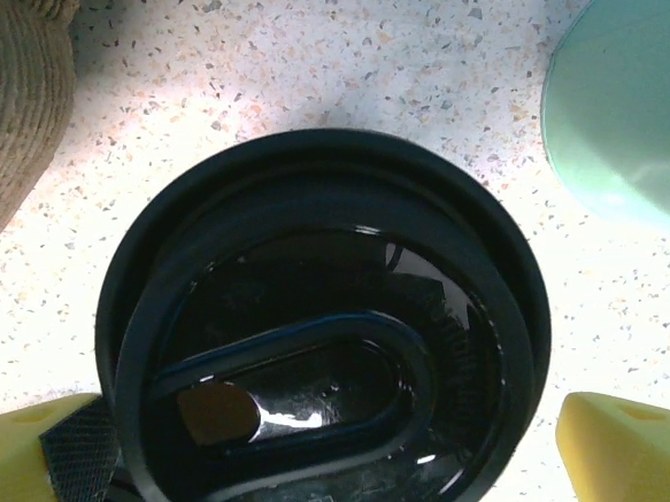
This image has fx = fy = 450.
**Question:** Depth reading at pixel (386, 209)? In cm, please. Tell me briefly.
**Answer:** 6.9 cm or so.

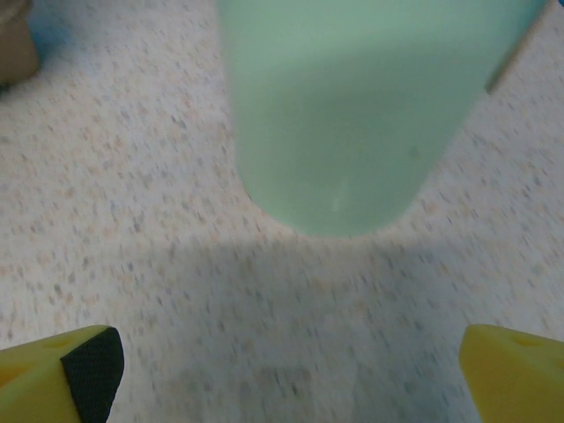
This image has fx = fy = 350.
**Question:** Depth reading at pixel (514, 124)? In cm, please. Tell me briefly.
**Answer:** 21.1 cm or so.

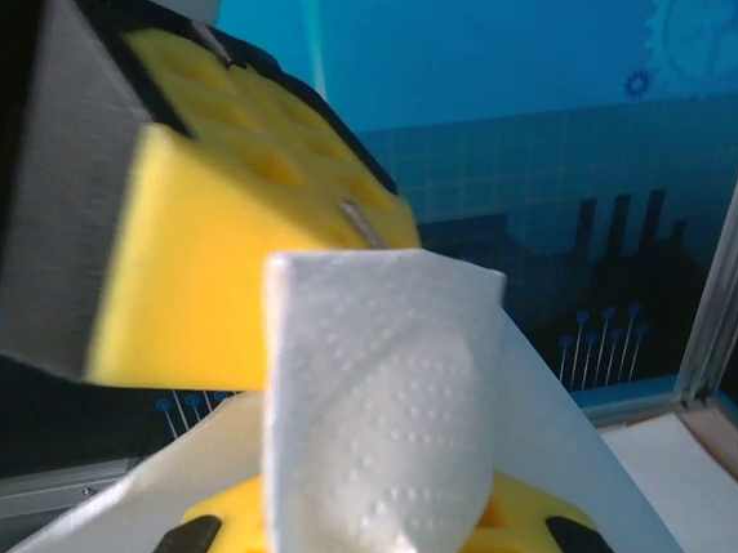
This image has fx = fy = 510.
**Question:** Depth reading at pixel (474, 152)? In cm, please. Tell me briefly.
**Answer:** 53.4 cm or so.

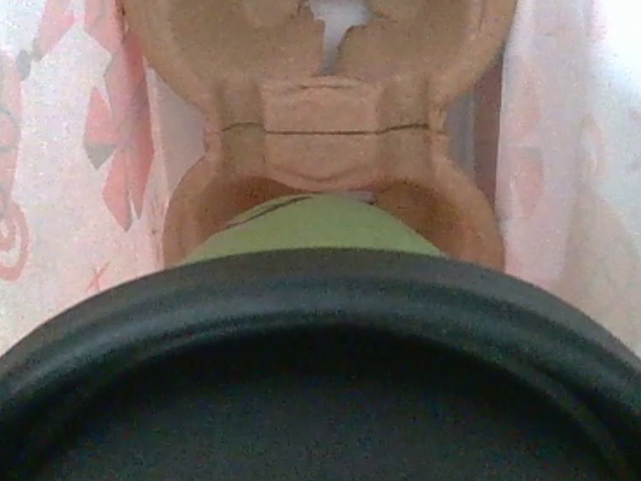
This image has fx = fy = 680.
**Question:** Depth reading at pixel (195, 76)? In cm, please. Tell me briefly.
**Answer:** 15.9 cm or so.

